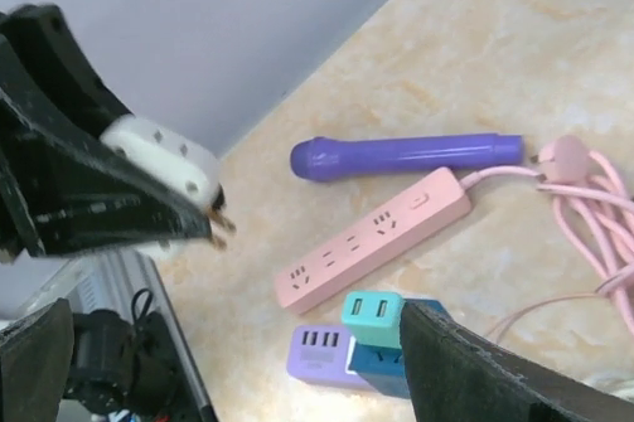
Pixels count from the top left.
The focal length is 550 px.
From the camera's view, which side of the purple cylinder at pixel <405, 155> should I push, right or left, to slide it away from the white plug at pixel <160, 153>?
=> left
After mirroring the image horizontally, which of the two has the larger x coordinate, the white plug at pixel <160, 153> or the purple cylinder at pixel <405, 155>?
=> the white plug
